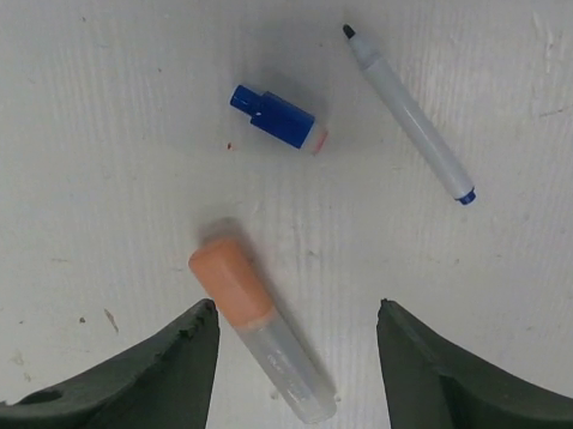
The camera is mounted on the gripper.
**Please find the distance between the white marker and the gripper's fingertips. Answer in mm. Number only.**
92

